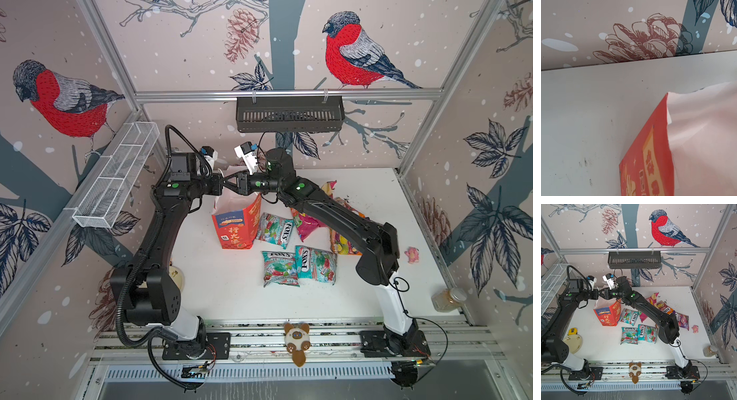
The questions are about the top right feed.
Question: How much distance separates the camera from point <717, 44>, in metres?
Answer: about 0.53 metres

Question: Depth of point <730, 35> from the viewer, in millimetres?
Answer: about 512 millimetres

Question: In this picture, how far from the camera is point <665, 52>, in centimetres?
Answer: about 51 centimetres

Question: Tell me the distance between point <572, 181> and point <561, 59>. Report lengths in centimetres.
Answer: about 26 centimetres

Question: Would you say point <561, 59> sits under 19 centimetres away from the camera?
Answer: nope

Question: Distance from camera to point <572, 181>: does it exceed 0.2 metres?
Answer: yep

